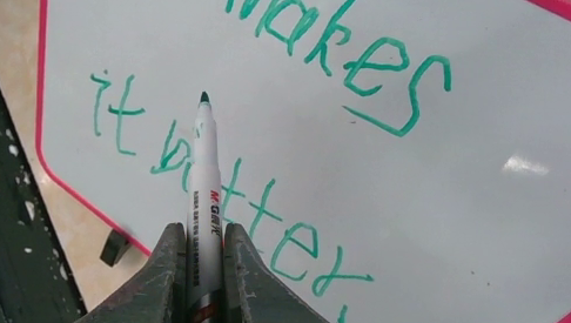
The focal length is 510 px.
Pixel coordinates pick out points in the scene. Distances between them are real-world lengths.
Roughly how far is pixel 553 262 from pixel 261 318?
7.76 inches

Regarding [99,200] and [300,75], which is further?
[99,200]

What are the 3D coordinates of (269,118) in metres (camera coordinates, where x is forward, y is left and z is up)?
(0.273, 0.009, 0.023)

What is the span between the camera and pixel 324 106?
25.4 cm

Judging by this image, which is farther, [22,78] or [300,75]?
[22,78]

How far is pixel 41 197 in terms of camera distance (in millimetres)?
435

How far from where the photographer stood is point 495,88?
0.699 feet

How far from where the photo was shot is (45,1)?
31.6cm

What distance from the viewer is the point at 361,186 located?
0.26 m

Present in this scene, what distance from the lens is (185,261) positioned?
10.5 cm

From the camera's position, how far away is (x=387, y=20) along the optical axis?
0.22 m

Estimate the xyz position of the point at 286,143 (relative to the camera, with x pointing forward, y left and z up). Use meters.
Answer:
(0.275, 0.000, 0.009)

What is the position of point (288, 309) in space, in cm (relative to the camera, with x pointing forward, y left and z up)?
(8.4, 0.0, -2.4)

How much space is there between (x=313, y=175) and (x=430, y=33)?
0.10 m

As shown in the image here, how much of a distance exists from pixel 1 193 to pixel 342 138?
0.34 m

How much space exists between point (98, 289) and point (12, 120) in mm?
185

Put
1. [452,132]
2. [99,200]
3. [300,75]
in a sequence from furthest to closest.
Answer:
[99,200] → [300,75] → [452,132]

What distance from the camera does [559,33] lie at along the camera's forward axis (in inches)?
7.67

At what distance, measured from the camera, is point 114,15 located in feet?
0.96

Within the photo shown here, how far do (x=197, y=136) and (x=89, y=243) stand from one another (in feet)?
0.98

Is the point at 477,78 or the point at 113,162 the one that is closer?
the point at 477,78

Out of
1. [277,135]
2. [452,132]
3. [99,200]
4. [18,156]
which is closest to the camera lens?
[452,132]

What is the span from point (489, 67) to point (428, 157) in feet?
0.16
